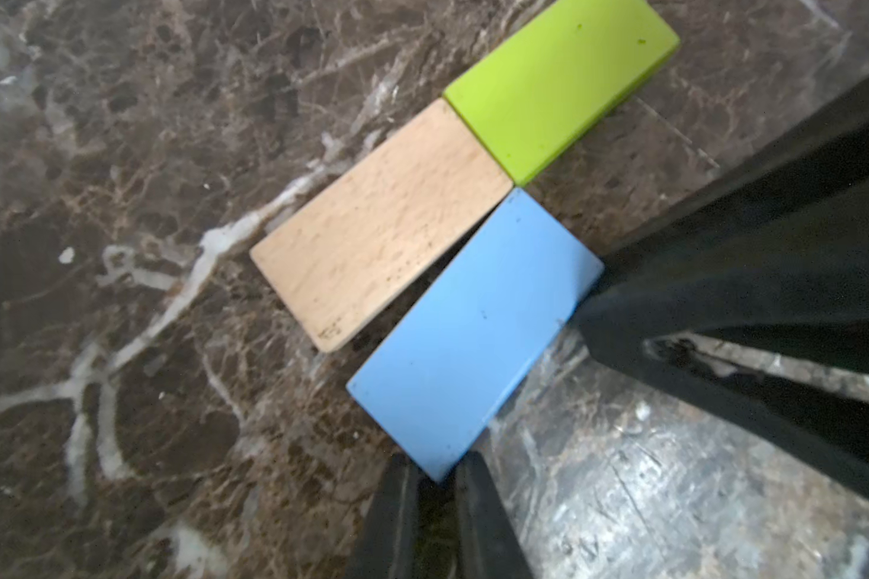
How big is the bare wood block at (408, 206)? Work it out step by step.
Actual size ~ 5.9 cm
Opposite edges: (287, 305), (482, 146)
Size in pixels = sqrt((482 - 287)**2 + (305 - 146)**2) = 252 px
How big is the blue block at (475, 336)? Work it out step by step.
Actual size ~ 6.0 cm
Opposite edges: (391, 436), (566, 230)
Size in pixels = sqrt((566 - 391)**2 + (436 - 230)**2) = 270 px
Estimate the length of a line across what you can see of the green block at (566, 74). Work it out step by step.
Actual size ~ 3.0 cm
Opposite edges: (525, 25), (602, 116)
Size in pixels = sqrt((602 - 525)**2 + (116 - 25)**2) = 119 px
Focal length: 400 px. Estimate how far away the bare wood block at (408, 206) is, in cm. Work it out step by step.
Depth = focal length * actual size / size in pixels = 400 * 5.9 / 252 = 9.4 cm
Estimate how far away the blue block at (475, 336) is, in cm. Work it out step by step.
Depth = focal length * actual size / size in pixels = 400 * 6.0 / 270 = 8.9 cm
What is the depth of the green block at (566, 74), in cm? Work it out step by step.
Depth = focal length * actual size / size in pixels = 400 * 3.0 / 119 = 10.1 cm
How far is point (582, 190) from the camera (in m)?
0.114
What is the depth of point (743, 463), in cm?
10.4
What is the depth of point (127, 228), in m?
0.106
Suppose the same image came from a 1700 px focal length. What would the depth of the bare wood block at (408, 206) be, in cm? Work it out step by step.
Depth = focal length * actual size / size in pixels = 1700 * 5.9 / 252 = 39.8 cm
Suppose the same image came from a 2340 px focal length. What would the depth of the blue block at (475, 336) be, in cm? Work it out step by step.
Depth = focal length * actual size / size in pixels = 2340 * 6.0 / 270 = 52.0 cm
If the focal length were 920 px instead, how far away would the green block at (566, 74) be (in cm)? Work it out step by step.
Depth = focal length * actual size / size in pixels = 920 * 3.0 / 119 = 23.2 cm
